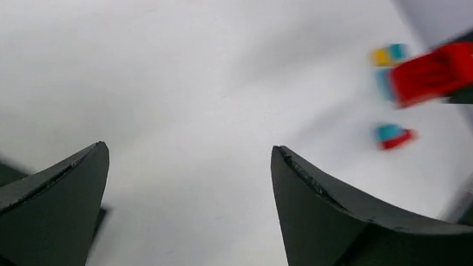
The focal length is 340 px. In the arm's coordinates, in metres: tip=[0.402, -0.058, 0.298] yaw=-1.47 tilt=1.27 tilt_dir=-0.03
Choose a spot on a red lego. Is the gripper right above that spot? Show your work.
Red lego: at (447, 69)
Going straight down, the gripper lands at: (104, 204)
Offset right in the image ≈ 0.198 m
Offset up in the image ≈ 0.080 m
Image right, in the arm's axes = (cos(yaw), sin(yaw)) = (cos(-1.47), sin(-1.47)) = (0.101, -0.995)
Image up, in the arm's axes = (-sin(yaw), cos(yaw)) = (0.995, 0.101)
Move = offset right × image right + offset up × image up = 0.198 × (0.101, -0.995) + 0.080 × (0.995, 0.101) = (0.100, -0.189) m
New position = tip + move = (0.402, -0.058) + (0.100, -0.189) = (0.502, -0.247) m
Length of the move = √(0.100² + (-0.189)²) = 0.214 m
Lined up (within 0.02 m)? 0.214 ≥ 0.02, so no
